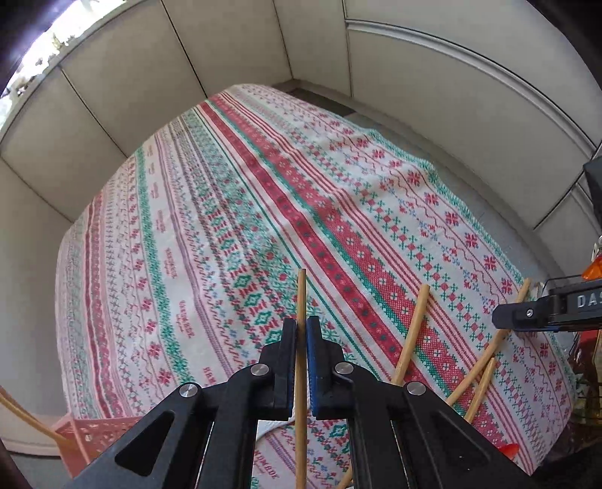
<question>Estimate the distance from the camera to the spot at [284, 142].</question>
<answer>The camera is 268 mm from the spot at [284, 142].</answer>
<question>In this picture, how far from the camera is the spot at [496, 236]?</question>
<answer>Close to 497 mm.</answer>
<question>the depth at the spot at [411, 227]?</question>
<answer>192 mm.</answer>
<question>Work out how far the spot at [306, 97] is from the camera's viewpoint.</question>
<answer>Depth: 880 mm.</answer>
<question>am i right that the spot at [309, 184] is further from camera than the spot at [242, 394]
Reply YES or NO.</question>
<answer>YES</answer>
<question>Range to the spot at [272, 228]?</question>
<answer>Close to 215 mm.</answer>
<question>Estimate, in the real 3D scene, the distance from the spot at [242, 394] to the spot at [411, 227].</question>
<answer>Somewhere around 190 mm.</answer>
